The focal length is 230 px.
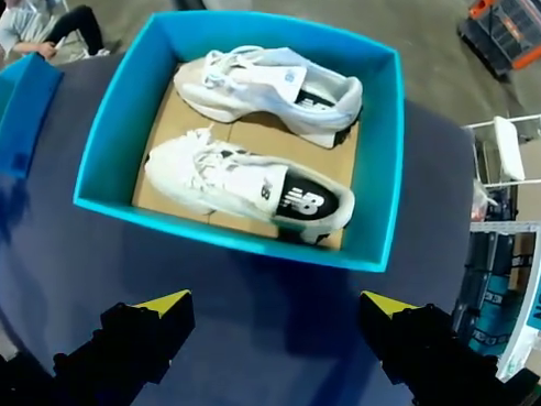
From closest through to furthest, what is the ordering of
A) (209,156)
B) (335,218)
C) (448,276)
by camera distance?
(335,218)
(209,156)
(448,276)

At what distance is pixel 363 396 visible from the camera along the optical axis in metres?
0.33

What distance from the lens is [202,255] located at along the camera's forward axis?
13.68 inches

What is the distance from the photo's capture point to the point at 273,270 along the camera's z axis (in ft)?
1.14

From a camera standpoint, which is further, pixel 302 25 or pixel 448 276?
pixel 448 276

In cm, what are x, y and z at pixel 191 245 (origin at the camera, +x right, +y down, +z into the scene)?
(-12.5, 6.7, 34.8)

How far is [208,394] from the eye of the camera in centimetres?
32.2

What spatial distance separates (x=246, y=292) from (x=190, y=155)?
220 mm

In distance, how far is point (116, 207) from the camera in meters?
0.23

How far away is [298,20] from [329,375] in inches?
22.82

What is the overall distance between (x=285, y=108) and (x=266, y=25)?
134 millimetres

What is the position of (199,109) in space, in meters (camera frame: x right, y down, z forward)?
(-0.113, -0.149, 0.335)

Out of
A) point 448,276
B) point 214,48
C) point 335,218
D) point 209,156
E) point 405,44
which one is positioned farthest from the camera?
point 405,44

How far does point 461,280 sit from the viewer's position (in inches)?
14.09

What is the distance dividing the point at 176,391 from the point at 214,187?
0.42m

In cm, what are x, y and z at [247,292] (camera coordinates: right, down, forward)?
(-3.6, 14.0, 34.4)

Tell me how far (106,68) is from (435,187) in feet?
2.52

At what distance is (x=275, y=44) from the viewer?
0.970 ft

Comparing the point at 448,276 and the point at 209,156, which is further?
the point at 448,276

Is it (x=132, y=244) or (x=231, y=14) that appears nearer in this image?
(x=231, y=14)

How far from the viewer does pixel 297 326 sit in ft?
1.12

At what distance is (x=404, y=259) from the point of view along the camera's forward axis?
357mm

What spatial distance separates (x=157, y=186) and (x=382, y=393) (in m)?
0.59
